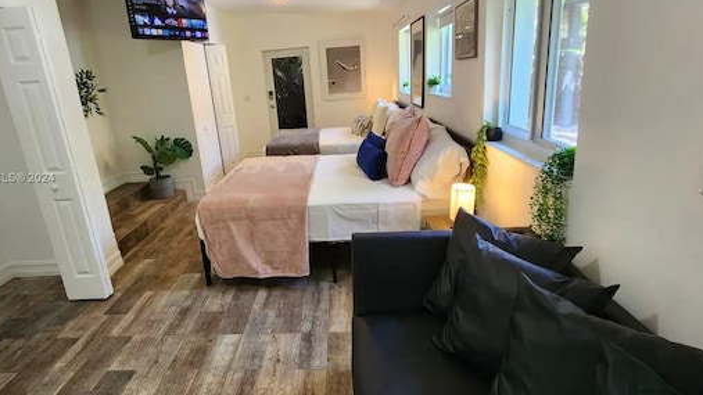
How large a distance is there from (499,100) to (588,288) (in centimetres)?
161

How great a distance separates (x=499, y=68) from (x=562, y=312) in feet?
5.97

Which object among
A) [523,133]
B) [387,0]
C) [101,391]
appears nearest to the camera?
[101,391]

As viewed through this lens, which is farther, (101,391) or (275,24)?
(275,24)

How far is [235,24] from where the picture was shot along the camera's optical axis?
19.1 ft

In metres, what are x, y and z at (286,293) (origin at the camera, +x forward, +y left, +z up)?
(2.56, 0.46, -0.66)

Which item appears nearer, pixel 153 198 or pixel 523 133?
pixel 523 133

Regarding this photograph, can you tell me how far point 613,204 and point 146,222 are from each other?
3573mm

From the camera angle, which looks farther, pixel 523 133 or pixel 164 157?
pixel 164 157

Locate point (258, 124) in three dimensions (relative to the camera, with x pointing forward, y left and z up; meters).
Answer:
(6.41, 1.68, 1.32)

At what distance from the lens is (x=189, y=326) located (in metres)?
2.23

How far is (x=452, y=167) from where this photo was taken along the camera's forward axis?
2.49 meters

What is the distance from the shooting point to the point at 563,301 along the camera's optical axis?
3.40ft

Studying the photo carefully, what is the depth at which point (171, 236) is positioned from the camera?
345 cm

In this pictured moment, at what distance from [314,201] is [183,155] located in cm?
244

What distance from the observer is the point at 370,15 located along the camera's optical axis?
6.06 meters

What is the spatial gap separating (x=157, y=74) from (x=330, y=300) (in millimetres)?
3274

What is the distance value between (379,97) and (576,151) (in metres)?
5.21

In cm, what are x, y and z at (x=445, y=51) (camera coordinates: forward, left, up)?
(355, -89, 140)

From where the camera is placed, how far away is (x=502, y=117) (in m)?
2.47

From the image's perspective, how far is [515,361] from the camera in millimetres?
1051

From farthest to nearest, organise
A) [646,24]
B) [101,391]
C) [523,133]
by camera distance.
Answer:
[523,133] → [101,391] → [646,24]

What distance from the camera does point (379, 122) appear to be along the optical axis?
4.65m
